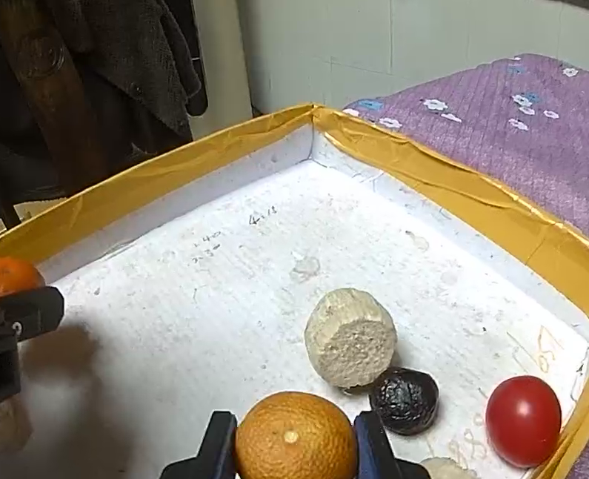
> The surface at [133, 121] and the surface at [505, 103]: which one is nearer to the camera? Return JSON.
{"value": "surface at [505, 103]"}
> camera to the surface at [561, 387] distance pls
(Unit: inches) Return JSON.
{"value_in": 6.2}
> How far back from the surface at [247, 296] is the surface at [292, 11] along the optical axis in inches? Return JSON.
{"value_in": 56.2}
> At what distance from the camera does the surface at [546, 367] appear in inches? Return JSON.
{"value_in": 6.5}
